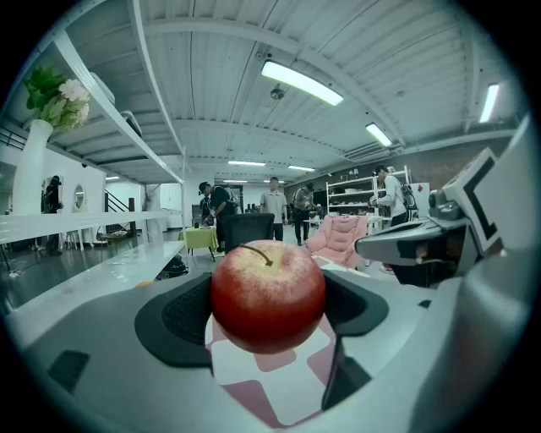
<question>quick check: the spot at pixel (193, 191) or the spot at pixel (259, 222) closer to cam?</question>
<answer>The spot at pixel (259, 222).</answer>
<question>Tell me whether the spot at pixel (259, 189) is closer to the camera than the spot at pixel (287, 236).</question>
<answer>Nope.</answer>
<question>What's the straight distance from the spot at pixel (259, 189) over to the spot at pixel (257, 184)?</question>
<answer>Approximately 0.2 m.</answer>
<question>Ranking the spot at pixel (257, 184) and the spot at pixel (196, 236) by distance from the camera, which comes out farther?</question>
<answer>The spot at pixel (257, 184).</answer>
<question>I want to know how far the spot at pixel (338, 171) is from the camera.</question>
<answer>Approximately 4.7 m.</answer>
